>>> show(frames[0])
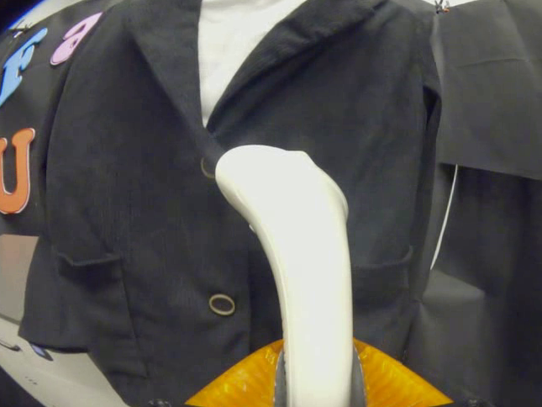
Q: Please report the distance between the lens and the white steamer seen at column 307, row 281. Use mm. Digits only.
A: 112
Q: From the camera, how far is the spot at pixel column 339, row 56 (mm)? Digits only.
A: 213
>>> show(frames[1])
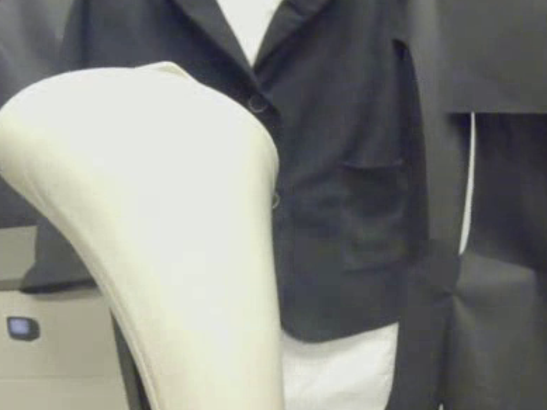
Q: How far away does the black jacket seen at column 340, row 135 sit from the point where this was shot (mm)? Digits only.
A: 551
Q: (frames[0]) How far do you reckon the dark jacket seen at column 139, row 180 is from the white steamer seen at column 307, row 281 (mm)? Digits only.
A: 157
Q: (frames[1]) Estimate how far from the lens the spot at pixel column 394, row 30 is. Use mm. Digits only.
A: 580
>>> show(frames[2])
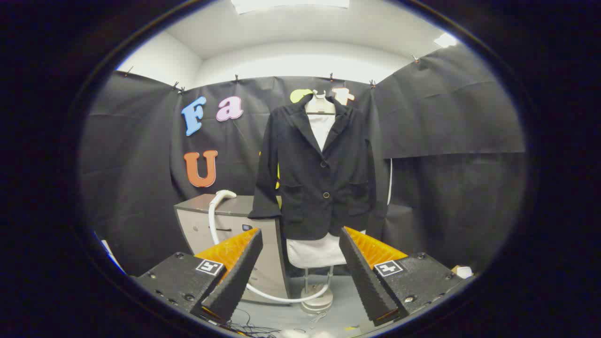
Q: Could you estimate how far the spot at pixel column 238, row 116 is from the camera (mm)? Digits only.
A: 663
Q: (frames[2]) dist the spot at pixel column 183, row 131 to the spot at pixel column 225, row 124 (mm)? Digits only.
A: 289
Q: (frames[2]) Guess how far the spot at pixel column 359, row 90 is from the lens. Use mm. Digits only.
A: 709
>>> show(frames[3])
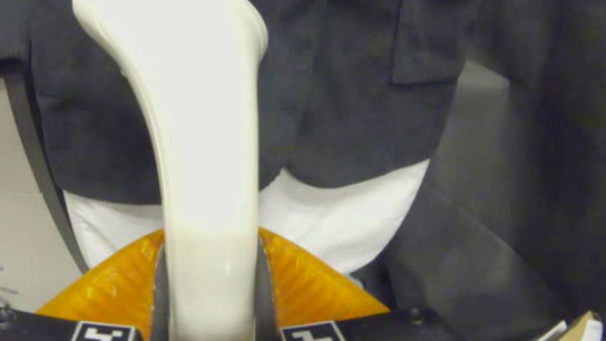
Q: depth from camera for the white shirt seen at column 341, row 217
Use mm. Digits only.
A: 338
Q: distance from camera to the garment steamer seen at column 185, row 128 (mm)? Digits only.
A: 114
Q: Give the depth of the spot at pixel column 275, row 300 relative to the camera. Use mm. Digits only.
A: 103
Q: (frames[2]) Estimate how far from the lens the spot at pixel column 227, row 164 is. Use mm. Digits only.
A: 680
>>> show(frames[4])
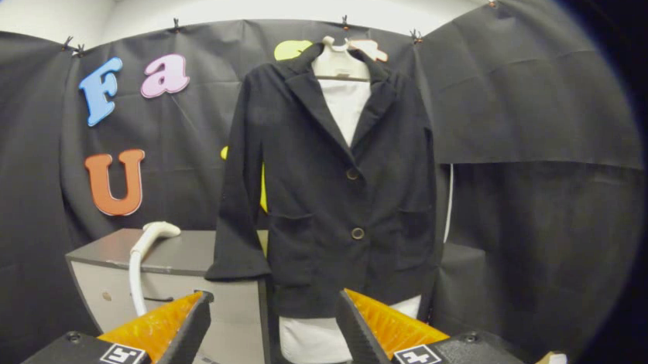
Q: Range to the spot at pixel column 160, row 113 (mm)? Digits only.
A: 473
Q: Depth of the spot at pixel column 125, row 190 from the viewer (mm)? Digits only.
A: 455
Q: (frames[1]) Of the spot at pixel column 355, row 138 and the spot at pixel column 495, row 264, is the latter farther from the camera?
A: yes
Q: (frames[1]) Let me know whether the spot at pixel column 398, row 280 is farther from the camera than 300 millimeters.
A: yes
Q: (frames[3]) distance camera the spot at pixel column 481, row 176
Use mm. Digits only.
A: 878
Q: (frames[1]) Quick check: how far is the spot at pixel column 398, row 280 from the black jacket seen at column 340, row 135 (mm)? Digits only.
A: 223
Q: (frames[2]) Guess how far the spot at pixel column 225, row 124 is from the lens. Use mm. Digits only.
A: 665
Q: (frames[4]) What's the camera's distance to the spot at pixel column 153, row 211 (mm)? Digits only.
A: 468
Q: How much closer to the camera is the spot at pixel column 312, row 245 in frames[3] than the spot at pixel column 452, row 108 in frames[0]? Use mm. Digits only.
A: 284
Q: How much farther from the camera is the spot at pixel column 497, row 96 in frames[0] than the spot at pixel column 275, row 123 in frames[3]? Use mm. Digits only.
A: 230
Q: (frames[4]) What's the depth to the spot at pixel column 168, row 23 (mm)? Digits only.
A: 455
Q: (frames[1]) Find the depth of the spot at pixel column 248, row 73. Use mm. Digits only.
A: 489
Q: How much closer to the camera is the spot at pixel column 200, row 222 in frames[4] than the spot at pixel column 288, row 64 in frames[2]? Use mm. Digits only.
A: 172
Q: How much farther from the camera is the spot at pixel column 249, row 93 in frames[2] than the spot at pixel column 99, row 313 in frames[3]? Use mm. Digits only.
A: 584
